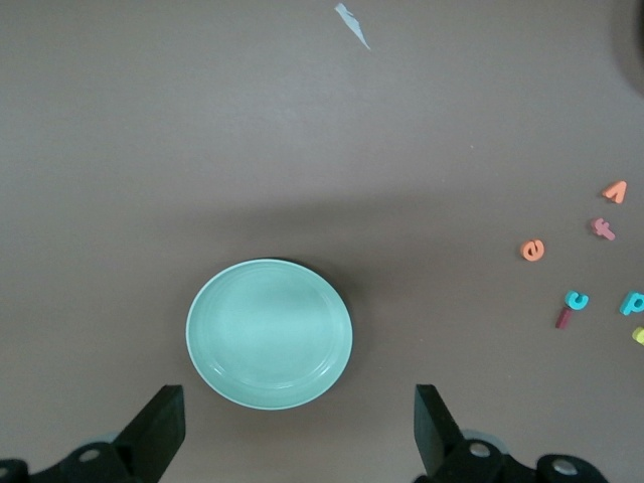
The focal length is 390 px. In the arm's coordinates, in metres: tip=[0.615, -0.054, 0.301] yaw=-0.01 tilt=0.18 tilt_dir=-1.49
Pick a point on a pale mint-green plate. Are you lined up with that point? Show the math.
Pale mint-green plate: pixel (269, 336)
Spot straight below the gripper: (311, 229)
Offset right in the picture ≈ -0.057 m
Offset up in the picture ≈ -0.134 m
Picture right, in the arm's axes = (cos(yaw), sin(yaw)) = (cos(-0.01), sin(-0.01)) = (1.000, -0.010)
Picture up, in the arm's axes = (-sin(yaw), cos(yaw)) = (0.010, 1.000)
Move = offset right × picture right + offset up × picture up = -0.057 × (1.000, -0.010) + (-0.134) × (0.010, 1.000) = (-0.058, -0.133) m
Target = tip + move = (0.615, -0.054) + (-0.058, -0.133) = (0.557, -0.187) m
Distance to move = √((-0.058)² + (-0.133)²) = 0.145 m
Lined up (within 0.02 m)? 0.145 ≥ 0.02, so no
